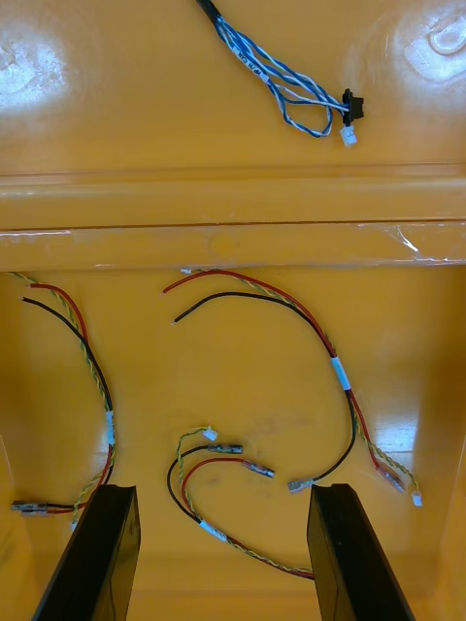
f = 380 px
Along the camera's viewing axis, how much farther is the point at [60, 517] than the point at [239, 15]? Around 4.0 inches deeper.
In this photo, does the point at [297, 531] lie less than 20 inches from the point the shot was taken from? Yes
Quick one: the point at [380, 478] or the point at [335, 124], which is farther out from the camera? The point at [380, 478] lies farther out.
